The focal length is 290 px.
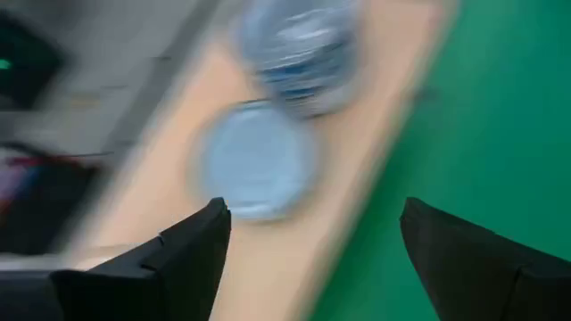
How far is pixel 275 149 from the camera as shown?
21.2 centimetres

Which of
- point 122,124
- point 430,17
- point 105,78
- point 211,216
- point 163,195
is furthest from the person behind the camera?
point 105,78

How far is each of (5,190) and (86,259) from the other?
1485 millimetres

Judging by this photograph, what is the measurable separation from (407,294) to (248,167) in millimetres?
218

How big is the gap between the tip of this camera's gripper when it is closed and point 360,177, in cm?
9.9

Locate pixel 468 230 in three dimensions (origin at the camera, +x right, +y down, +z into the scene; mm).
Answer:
(48, 18, 76)

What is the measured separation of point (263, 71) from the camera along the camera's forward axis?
0.192 metres

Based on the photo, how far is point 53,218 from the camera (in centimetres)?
147.2

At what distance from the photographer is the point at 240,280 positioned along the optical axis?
0.204 metres

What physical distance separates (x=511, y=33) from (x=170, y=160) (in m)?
0.418

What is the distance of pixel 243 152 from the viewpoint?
0.220m

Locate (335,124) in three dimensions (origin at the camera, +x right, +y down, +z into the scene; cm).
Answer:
(3.5, -2.9, 21.7)

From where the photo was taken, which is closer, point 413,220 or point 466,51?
point 413,220

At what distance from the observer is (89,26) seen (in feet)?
7.178

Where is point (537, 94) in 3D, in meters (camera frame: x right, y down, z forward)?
(0.277, -0.076, 0.317)

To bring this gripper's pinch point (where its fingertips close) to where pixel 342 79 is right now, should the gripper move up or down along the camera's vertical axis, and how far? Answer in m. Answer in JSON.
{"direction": "up", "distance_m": 0.078}

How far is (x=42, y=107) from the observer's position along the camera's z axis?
2.045 meters

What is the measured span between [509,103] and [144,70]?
1.985m

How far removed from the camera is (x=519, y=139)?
309 millimetres

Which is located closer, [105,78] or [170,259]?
[170,259]

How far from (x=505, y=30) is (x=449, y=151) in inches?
6.80

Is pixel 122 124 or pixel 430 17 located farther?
pixel 122 124

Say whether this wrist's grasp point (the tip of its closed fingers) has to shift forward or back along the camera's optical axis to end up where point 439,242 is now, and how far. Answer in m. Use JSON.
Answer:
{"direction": "back", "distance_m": 0.028}

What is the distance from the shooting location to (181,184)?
24.6 centimetres

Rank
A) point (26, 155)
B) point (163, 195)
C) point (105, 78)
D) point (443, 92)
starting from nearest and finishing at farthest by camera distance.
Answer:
point (163, 195), point (443, 92), point (26, 155), point (105, 78)

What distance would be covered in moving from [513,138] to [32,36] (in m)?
2.635

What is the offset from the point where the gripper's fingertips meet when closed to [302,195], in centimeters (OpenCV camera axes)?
(0.0, 0.4, 9.5)
